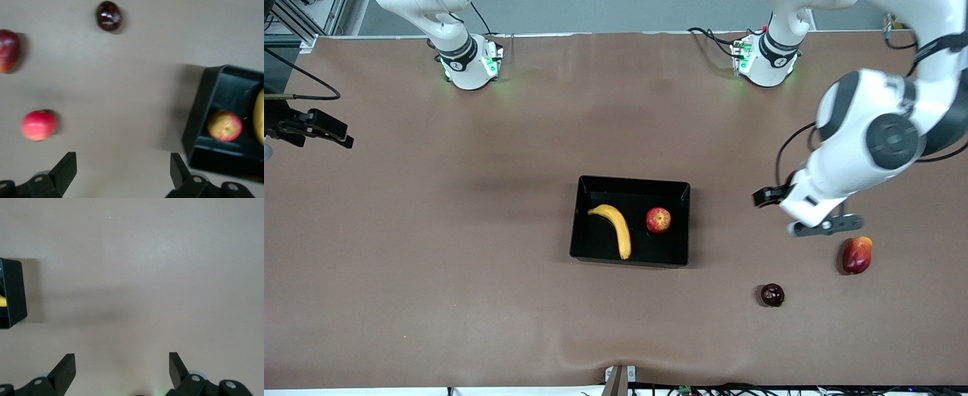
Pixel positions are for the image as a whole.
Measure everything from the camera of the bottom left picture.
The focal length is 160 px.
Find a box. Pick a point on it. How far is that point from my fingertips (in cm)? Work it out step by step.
Where the fingertips would meet: pixel (122, 355), depth: about 16.4 cm
Box: pixel (13, 292), depth: about 54.3 cm
Ahead = object depth - fingertip depth = 54.3 - 16.4 = 37.9 cm
Right of the fingertips: about -40.0 cm
Down from the fingertips: about -7.5 cm
Distance = sqrt(ahead^2 + right^2 + down^2) = sqrt(37.9^2 + (-40.0)^2 + (-7.5)^2) = 55.6 cm
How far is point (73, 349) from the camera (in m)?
0.669
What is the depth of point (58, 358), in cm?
68.0
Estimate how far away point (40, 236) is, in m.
0.585
